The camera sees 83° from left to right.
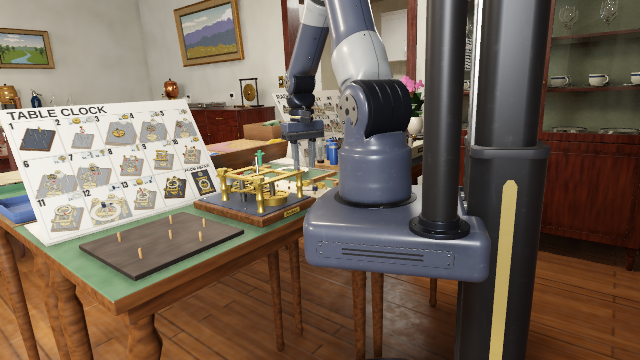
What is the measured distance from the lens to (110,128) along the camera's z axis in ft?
2.908

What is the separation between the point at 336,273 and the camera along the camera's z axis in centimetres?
217.3

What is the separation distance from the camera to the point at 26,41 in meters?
4.302

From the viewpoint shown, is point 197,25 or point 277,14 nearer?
point 277,14

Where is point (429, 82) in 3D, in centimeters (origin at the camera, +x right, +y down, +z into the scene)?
(14.9, -13.2, 49.5)

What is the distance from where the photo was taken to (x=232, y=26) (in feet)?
13.478

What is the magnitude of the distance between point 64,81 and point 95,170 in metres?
4.893

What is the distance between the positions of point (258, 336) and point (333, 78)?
6.181 m

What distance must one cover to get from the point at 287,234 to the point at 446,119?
0.486 metres

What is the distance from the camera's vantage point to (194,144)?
3.344 ft

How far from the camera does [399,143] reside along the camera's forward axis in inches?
26.09

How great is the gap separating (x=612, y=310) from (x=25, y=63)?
5.878 m

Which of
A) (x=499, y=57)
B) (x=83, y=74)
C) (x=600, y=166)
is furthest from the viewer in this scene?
(x=83, y=74)

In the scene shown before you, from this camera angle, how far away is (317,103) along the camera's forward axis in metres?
1.527

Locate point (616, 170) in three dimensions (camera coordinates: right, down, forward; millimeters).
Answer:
(1587, -51, 1952)

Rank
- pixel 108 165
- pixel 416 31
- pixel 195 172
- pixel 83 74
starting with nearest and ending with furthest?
pixel 108 165 < pixel 195 172 < pixel 416 31 < pixel 83 74

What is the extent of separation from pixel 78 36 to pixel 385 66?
17.924 feet

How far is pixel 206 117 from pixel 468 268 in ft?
12.506

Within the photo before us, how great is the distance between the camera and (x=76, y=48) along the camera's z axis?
4.731m

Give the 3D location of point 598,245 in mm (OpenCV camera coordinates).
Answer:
(1811, 426, 2371)

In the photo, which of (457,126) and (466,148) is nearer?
(457,126)

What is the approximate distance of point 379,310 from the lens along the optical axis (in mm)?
1315

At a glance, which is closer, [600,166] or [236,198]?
[236,198]
